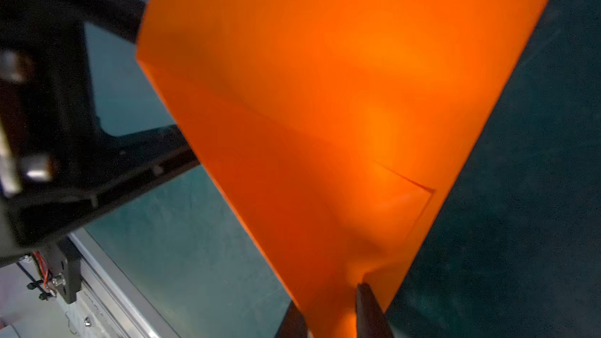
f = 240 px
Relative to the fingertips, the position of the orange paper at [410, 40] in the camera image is higher.
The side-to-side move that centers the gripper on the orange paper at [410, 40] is 2.4 centimeters right.
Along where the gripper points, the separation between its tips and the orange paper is 0.9 centimeters.
